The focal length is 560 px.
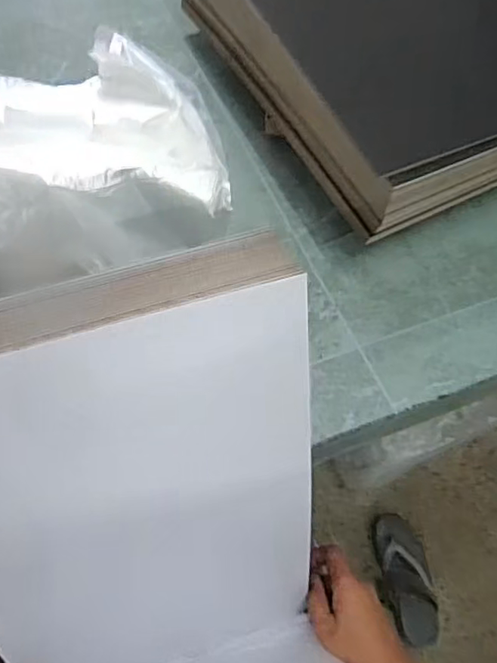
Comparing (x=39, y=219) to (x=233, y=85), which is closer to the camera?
(x=39, y=219)

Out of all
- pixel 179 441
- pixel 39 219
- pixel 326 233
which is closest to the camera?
pixel 179 441

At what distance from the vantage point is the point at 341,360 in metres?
0.503

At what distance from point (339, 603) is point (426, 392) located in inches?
7.82

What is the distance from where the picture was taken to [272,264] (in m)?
0.329

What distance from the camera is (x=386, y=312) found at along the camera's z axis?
530mm

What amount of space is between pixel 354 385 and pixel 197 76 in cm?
39.5

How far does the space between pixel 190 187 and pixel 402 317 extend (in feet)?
0.742

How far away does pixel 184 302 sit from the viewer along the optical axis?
0.320 meters

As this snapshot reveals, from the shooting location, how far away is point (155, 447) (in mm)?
370

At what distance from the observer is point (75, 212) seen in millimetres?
415

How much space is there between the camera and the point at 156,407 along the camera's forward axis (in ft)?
1.166

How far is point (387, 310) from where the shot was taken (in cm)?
53.1

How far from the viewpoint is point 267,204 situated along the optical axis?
1.848ft

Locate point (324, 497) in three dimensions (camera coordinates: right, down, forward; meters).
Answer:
(0.152, 0.358, 1.268)

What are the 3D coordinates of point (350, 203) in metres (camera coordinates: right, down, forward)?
(0.087, -0.117, 0.524)

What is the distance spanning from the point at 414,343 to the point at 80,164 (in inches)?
12.68

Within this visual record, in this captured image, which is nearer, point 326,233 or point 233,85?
point 326,233

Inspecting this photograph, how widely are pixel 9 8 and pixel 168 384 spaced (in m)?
0.612

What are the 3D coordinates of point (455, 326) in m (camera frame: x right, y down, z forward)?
(0.177, -0.005, 0.530)

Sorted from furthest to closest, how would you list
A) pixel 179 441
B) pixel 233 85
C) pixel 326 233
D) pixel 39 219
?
1. pixel 233 85
2. pixel 326 233
3. pixel 39 219
4. pixel 179 441
